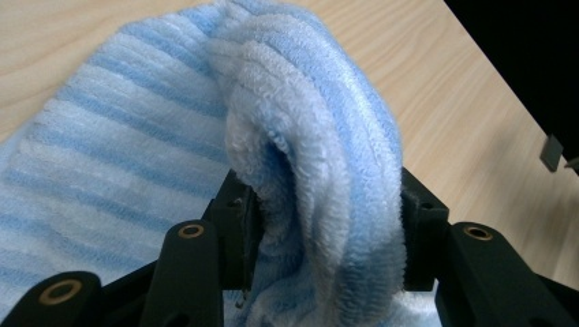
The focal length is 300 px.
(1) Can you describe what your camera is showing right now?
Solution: Two black gripper fingers are pinching a fold of fuzzy blue-and-white striped cloth above a light wooden surface, with a black area at the top right.
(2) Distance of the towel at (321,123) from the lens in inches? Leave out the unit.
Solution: 3.0
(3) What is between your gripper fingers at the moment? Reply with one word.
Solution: Cloth
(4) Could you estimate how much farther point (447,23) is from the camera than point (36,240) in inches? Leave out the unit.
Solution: 7.5
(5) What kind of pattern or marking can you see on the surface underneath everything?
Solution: It has a light wood-grain pattern.
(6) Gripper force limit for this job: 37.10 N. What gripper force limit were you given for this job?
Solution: 37.10 N
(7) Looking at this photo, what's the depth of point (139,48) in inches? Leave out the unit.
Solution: 5.8
